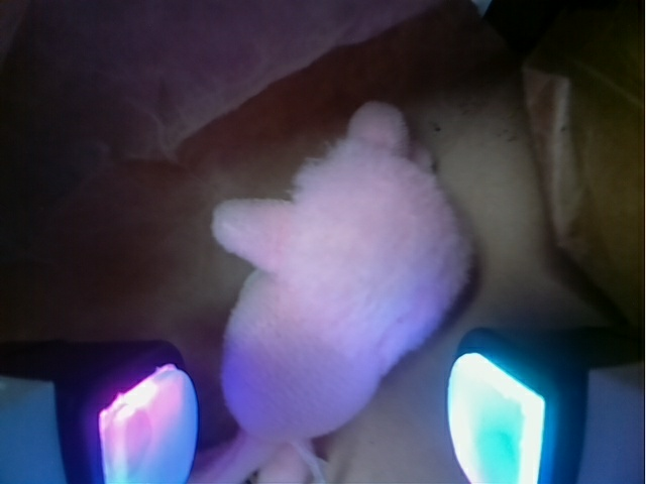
Operator: What's the as-the-crow-flies distance from the pink bunny @ <348, 273> to the surface at <601, 82>?
[A] 7.7 cm
[B] 4.8 cm
Robot: A
Operator: depth of the surface at <601, 82>
[A] 3.4 cm
[B] 7.1 cm
Robot: B
Operator: what depth is the pink bunny @ <348, 273> at
[A] 13.9 cm
[B] 6.8 cm
Robot: B
Operator: How far does the camera sit from the surface at <489, 37>?
[A] 7.9 cm
[B] 16.9 cm
Robot: A
Operator: what is distance between the surface at <394, 233> and the surface at <231, 426>
[A] 10.7 cm
[B] 6.5 cm
[C] 3.9 cm
Robot: B
Operator: In three-dimensional space, how far apart are the surface at <290, 278> and the surface at <351, 194>?
Robot: 2.2 cm.
Operator: Along the viewing direction, how far away is the surface at <290, 278>?
[A] 10.6 cm
[B] 7.0 cm
Robot: B
Operator: I need the actual distance from the surface at <489, 37> to the surface at <561, 249>, not the on-screen one.
[A] 2.8 cm
[B] 1.4 cm
[C] 5.5 cm
[D] 0.7 cm
Robot: C
